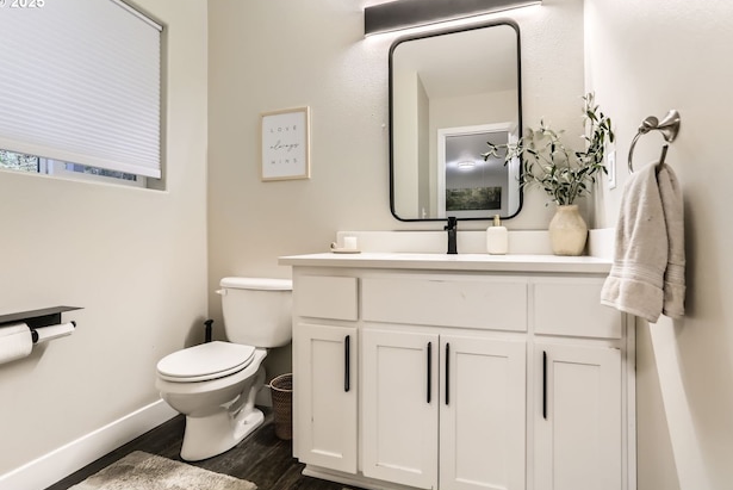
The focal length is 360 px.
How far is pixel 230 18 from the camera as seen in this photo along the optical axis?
87.7 inches

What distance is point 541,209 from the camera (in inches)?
64.9

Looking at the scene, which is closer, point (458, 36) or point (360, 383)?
point (360, 383)

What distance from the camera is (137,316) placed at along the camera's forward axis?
1861 millimetres

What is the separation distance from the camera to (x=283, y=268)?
6.96ft

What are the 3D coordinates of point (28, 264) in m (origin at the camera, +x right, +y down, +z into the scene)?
(-1.32, 0.07, 1.44)

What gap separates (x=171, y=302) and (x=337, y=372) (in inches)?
46.3

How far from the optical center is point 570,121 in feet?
5.25

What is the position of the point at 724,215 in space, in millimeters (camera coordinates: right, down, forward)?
(659, -55, 660)

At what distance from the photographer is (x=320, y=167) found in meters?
2.03

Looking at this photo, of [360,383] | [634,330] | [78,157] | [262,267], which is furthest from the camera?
[262,267]

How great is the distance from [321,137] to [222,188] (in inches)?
28.5

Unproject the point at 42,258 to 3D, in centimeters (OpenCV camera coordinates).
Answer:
(-130, 5, 148)

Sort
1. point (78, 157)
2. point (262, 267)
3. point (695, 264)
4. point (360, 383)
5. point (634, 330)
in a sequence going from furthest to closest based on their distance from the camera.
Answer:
point (262, 267)
point (78, 157)
point (360, 383)
point (634, 330)
point (695, 264)

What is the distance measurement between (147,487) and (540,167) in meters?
2.12

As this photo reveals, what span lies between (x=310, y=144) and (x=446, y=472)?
1673mm

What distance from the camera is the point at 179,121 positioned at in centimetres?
212

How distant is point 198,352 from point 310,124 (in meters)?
1.33

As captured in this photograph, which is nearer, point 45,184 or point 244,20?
point 45,184

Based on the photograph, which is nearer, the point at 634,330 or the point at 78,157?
the point at 634,330

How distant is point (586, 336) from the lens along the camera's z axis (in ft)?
3.73

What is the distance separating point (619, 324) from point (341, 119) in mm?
1564

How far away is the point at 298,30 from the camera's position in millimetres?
2065
